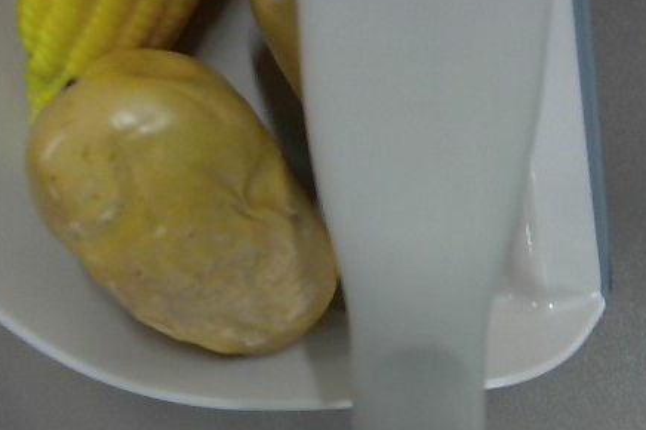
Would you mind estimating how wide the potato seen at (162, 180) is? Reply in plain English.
Edge to edge, the potato seen at (162, 180) spans 5.3 centimeters.
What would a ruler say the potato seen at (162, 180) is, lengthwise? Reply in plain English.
At full length, the potato seen at (162, 180) measures close to 8.1 centimeters.
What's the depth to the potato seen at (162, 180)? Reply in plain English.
The z-distance from the camera to the potato seen at (162, 180) is 15.0 centimeters.
